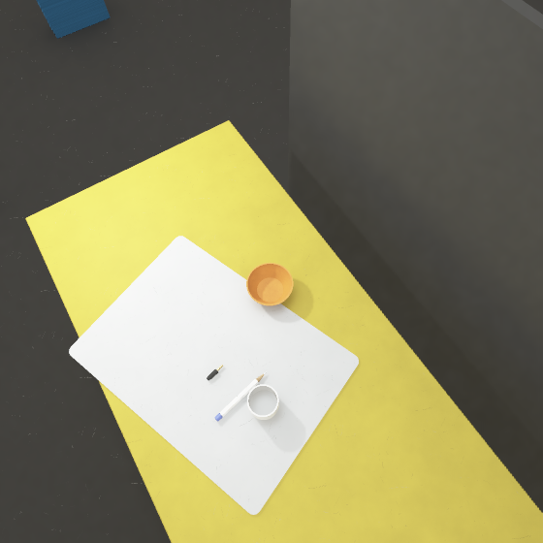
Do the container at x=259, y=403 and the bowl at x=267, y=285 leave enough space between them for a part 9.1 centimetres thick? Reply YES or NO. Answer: YES
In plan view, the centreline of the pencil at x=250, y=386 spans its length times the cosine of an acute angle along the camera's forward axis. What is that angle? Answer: 49 deg
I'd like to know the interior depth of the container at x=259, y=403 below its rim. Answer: 4.0 centimetres
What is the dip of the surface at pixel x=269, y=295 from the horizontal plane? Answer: 1 deg
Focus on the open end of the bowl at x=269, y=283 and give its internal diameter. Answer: 8.4 centimetres
